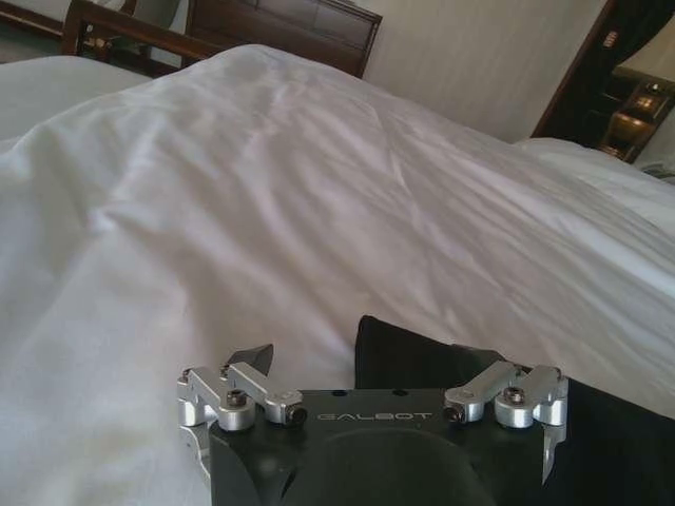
deeper of the spot at 300,376 and the spot at 514,197: the spot at 514,197
real distance the spot at 201,291 to the spot at 609,200: 110.0 cm
the spot at 609,200 camera range: 103.2 cm
true distance the spot at 309,93 to the spot at 148,269: 75.2 cm
the spot at 201,291 range from camera: 24.7 cm
the spot at 309,93 depth: 90.4 cm
the spot at 611,357/the spot at 148,269 closer to camera: the spot at 148,269
